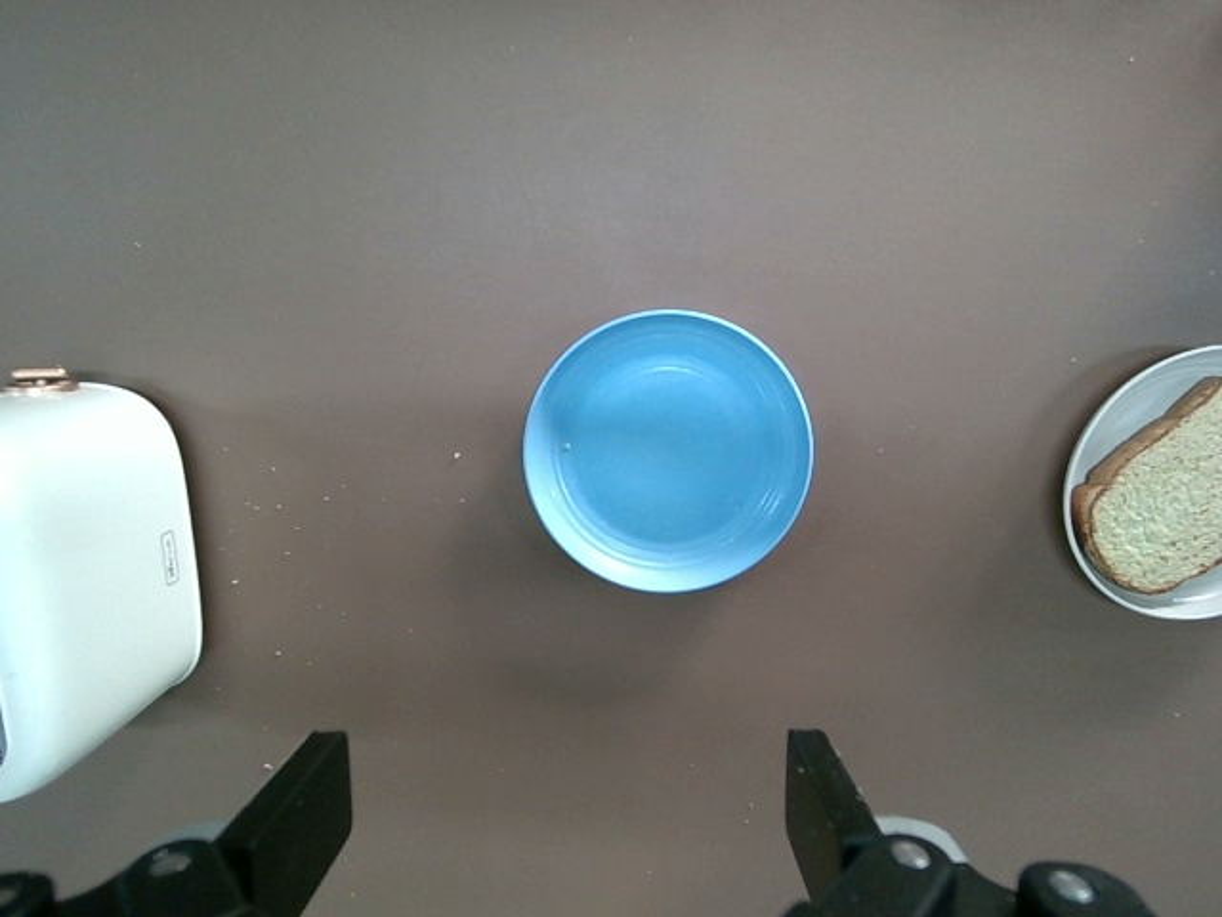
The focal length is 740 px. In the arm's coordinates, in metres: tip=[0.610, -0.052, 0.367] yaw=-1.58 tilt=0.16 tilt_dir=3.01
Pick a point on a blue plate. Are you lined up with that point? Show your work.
Blue plate: pixel (669, 447)
Spot straight below the gripper: (611, 424)
Gap right in the image ≈ 0.040 m
Gap up in the image ≈ -0.018 m
Image right, in the arm's axes = (cos(yaw), sin(yaw)) = (cos(-1.58), sin(-1.58)) = (-0.009, -1.000)
Image up, in the arm's axes = (-sin(yaw), cos(yaw)) = (1.000, -0.009)
Move = gap right × image right + gap up × image up = 0.040 × (-0.009, -1.000) + (-0.018) × (1.000, -0.009) = (-0.018, -0.040) m
Goal = tip + move = (0.610, -0.052) + (-0.018, -0.040) = (0.592, -0.092) m
Distance to move = √((-0.018)² + (-0.040)²) = 0.044 m
Lined up (within 0.02 m)? 0.044 ≥ 0.02, so no
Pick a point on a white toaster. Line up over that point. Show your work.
White toaster: pixel (100, 577)
Spot straight below the gripper: (611, 424)
Gap right in the image ≈ -0.307 m
Gap up in the image ≈ -0.066 m
Image right, in the arm's axes = (cos(yaw), sin(yaw)) = (cos(-1.58), sin(-1.58)) = (-0.009, -1.000)
Image up, in the arm's axes = (-sin(yaw), cos(yaw)) = (1.000, -0.009)
Move = gap right × image right + gap up × image up = -0.307 × (-0.009, -1.000) + (-0.066) × (1.000, -0.009) = (-0.063, 0.308) m
Goal = tip + move = (0.610, -0.052) + (-0.063, 0.308) = (0.547, 0.256) m
Distance to move = √((-0.063)² + 0.308²) = 0.314 m
Lined up to begin with (within 0.02 m)? 0.314 ≥ 0.02, so no
